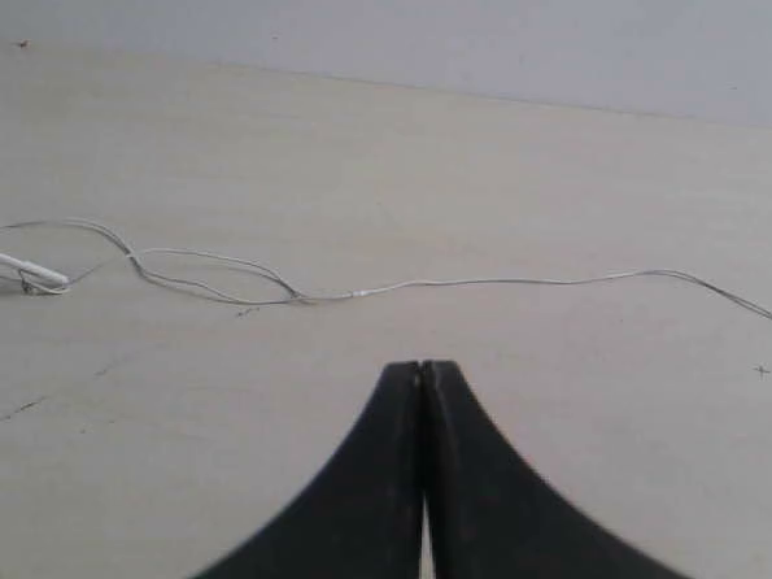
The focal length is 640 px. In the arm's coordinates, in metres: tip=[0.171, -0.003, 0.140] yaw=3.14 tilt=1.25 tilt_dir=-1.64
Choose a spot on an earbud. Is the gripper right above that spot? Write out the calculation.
Earbud: pixel (35, 273)
Where the gripper would land: below the image
Error right in the image ≈ -0.187 m
Error up in the image ≈ 0.206 m
Image right, in the arm's axes = (cos(yaw), sin(yaw)) = (cos(3.14), sin(3.14)) = (-1.000, 0.002)
Image up, in the arm's axes = (-sin(yaw), cos(yaw)) = (-0.002, -1.000)
Move = error right × image right + error up × image up = -0.187 × (-1.000, 0.002) + 0.206 × (-0.002, -1.000) = (0.187, -0.206) m
Goal = tip + move = (0.171, -0.003) + (0.187, -0.206) = (0.358, -0.209) m
Length of the move = √(0.187² + (-0.206)²) = 0.278 m
Lined up (within 0.02 m)? 0.278 ≥ 0.02, so no
